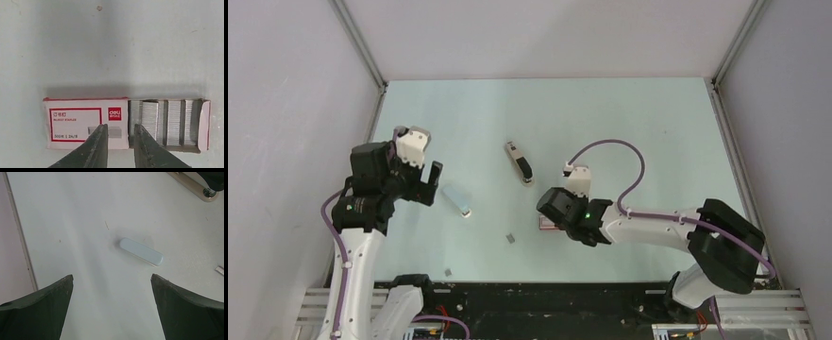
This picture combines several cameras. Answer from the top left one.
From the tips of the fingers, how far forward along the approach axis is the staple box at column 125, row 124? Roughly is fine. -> The forward distance from the fingertips along the approach axis to the staple box at column 125, row 124 is 0.02 m.
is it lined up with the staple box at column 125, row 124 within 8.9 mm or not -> No.
